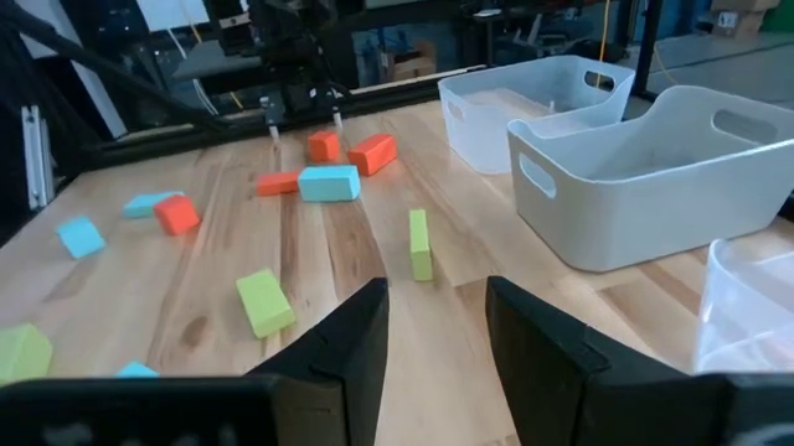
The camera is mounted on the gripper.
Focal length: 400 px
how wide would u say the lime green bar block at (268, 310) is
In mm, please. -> approx. 28 mm
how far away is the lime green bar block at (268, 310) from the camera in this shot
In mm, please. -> approx. 293 mm
